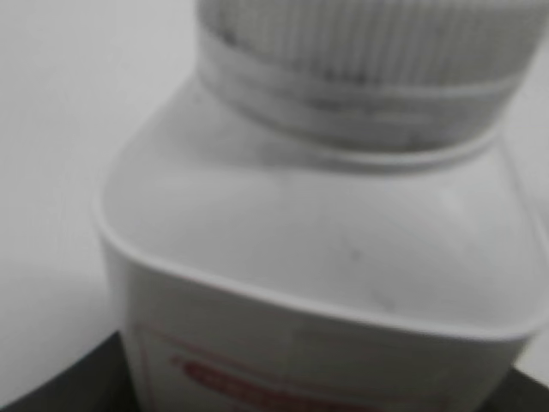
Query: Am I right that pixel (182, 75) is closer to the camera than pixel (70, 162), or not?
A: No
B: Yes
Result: A
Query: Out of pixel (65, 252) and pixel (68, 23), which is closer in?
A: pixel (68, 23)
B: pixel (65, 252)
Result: B
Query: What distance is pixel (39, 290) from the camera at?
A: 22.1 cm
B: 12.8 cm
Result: B
